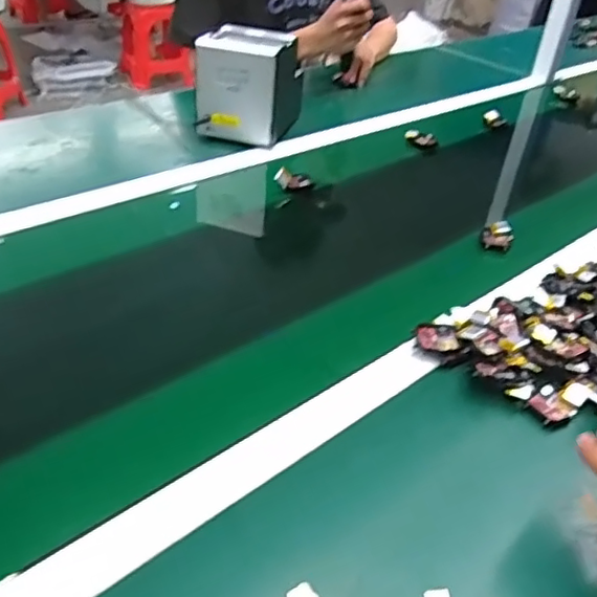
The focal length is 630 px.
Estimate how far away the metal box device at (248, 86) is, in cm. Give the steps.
Edges: (248, 27), (249, 146)
Actual size ≈ 19.0 cm
Size in the image = √((249 − 248)² + (146 − 27)²) = 119 px
Distance from the camera = focal length × actual size / size in the image = 630 × 19.0 / 119 = 100.6 cm
